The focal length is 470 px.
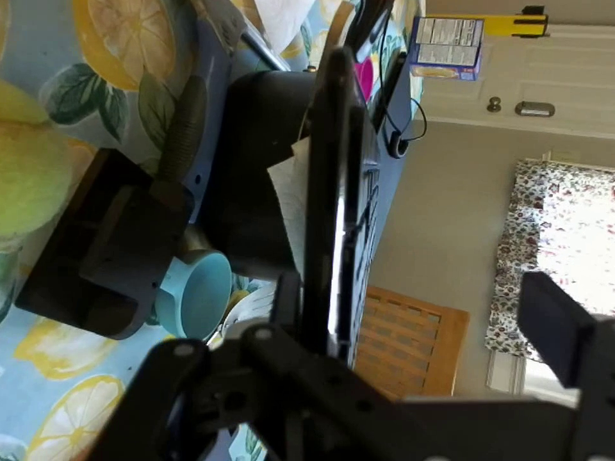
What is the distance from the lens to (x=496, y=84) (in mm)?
2483

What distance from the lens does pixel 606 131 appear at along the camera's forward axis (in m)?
2.123

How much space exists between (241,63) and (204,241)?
14.5 centimetres

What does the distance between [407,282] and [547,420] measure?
180.7cm

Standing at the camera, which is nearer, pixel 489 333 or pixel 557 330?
pixel 557 330

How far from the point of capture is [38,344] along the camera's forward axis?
10.11 inches

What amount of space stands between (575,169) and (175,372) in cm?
221.8

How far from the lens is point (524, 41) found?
2663mm

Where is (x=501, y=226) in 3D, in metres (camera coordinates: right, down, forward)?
(0.805, -0.017, 1.918)

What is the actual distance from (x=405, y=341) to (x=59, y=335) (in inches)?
51.29

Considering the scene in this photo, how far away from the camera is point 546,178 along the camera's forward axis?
1.968 m

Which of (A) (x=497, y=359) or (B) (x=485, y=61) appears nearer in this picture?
(A) (x=497, y=359)

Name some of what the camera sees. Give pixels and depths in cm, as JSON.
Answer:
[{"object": "blue cup", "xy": [195, 295], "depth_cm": 34.5}]

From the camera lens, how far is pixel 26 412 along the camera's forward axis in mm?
257

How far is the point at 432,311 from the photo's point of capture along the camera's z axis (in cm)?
148.1

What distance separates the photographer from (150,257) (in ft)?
0.849

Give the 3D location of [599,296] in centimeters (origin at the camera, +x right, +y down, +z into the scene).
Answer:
(102.3, 23.0, 160.0)

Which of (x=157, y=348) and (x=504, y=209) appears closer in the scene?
(x=157, y=348)
